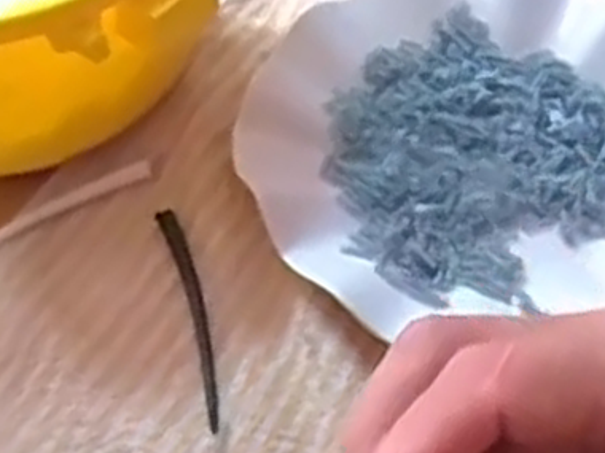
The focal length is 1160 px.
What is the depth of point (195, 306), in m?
0.398
